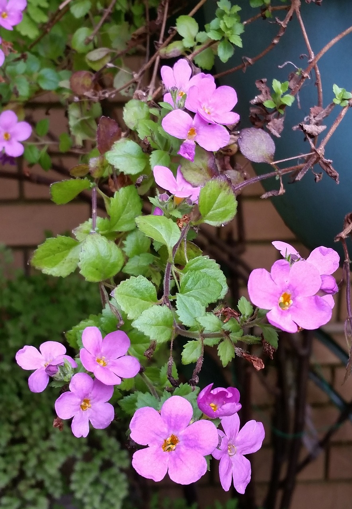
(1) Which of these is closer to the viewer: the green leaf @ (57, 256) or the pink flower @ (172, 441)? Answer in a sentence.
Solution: Checking the green leaf @ (57, 256) against the pink flower @ (172, 441), the one with less depth is the pink flower.
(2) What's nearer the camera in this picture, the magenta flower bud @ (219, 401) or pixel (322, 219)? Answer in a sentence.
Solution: Between the magenta flower bud @ (219, 401) and pixel (322, 219), the one that comes first in depth is the magenta flower bud @ (219, 401).
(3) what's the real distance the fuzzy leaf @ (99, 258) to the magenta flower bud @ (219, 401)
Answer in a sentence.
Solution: Taking depth into account, the fuzzy leaf @ (99, 258) and the magenta flower bud @ (219, 401) are 5.1 centimeters apart.
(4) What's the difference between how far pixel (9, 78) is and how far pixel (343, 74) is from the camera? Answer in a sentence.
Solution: The camera's distance to pixel (9, 78) is greater than its distance to pixel (343, 74) by 6.2 centimeters.
